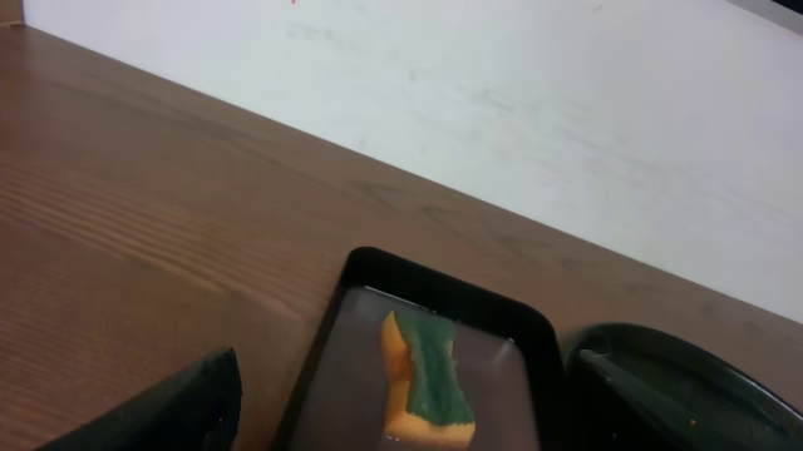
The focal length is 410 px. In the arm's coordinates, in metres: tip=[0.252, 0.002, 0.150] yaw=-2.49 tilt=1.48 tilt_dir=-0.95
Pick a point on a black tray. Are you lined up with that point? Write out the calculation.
Black tray: pixel (380, 273)
Spot straight below the gripper: below the picture
Gap right in the picture ≈ 0.031 m
Gap up in the picture ≈ 0.223 m
Picture right, in the arm's axes = (cos(yaw), sin(yaw)) = (cos(-2.49), sin(-2.49)) = (-0.795, -0.606)
Picture up, in the arm's axes = (-sin(yaw), cos(yaw)) = (0.606, -0.795)
Move = gap right · picture right + gap up · picture up = 0.031 · (-0.795, -0.606) + 0.223 · (0.606, -0.795) = (0.110, -0.196) m
Goal = tip + move = (0.252, 0.002) + (0.110, -0.196) = (0.362, -0.194) m
Length of the move = √(0.110² + (-0.196)²) = 0.225 m
Lined up (within 0.02 m)? 0.225 ≥ 0.02, so no
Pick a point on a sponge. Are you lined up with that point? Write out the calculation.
Sponge: pixel (428, 412)
Spot straight below the gripper: below the picture
Gap right in the picture ≈ 0.067 m
Gap up in the picture ≈ 0.090 m
Picture right, in the arm's axes = (cos(yaw), sin(yaw)) = (cos(-2.49), sin(-2.49)) = (-0.795, -0.606)
Picture up, in the arm's axes = (-sin(yaw), cos(yaw)) = (0.606, -0.795)
Move = gap right · picture right + gap up · picture up = 0.067 · (-0.795, -0.606) + 0.090 · (0.606, -0.795) = (0.001, -0.112) m
Goal = tip + move = (0.252, 0.002) + (0.001, -0.112) = (0.253, -0.110) m
Length of the move = √(0.001² + (-0.112)²) = 0.112 m
Lined up (within 0.02 m)? 0.112 ≥ 0.02, so no
